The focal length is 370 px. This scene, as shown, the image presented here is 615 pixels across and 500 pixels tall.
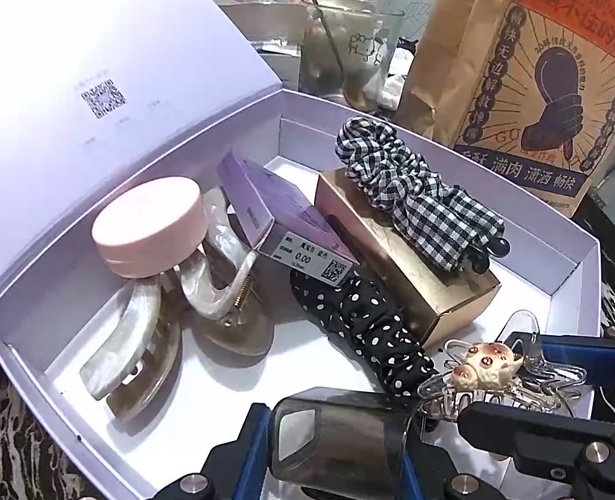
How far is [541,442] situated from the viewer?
0.08 meters

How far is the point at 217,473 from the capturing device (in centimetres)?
7.5

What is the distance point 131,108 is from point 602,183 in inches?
70.66

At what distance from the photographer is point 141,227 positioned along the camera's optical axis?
13.2cm

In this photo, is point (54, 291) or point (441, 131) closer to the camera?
point (54, 291)

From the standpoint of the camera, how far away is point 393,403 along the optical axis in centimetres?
10.9

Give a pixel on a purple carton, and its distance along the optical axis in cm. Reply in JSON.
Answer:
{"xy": [285, 220], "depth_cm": 14.3}

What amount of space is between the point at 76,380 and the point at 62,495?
57 millimetres

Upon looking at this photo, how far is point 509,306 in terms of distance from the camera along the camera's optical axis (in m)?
0.19

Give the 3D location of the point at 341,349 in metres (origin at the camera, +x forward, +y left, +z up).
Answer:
(0.167, -0.016, -0.046)

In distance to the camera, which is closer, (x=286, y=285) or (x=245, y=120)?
(x=286, y=285)

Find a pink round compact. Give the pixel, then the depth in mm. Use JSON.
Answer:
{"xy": [147, 226], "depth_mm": 132}

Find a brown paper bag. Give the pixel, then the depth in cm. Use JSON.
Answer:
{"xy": [541, 47], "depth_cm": 16.3}

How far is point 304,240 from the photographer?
0.470ft

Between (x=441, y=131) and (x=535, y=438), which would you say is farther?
(x=441, y=131)

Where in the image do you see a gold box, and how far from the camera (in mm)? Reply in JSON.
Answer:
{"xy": [404, 268], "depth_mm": 153}

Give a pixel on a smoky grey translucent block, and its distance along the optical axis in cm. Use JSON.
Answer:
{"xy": [335, 441], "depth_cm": 9.5}

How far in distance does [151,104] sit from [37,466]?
7.42 inches

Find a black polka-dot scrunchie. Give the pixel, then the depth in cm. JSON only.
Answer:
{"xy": [368, 334], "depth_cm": 15.1}

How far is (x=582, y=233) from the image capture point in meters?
0.17

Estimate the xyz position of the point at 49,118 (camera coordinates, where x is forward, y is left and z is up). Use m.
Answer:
(0.136, 0.122, 0.070)

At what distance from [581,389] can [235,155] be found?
19.9cm

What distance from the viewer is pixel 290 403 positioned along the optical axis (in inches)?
4.07
